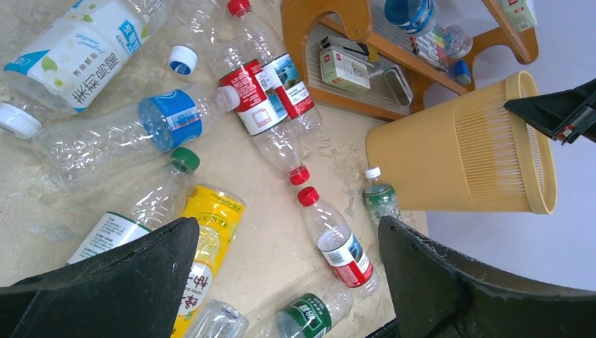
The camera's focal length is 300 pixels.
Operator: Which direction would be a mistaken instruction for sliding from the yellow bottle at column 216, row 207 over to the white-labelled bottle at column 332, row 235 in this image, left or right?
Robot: left
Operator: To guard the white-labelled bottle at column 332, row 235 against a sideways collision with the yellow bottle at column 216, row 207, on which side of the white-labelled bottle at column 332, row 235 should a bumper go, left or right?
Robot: left
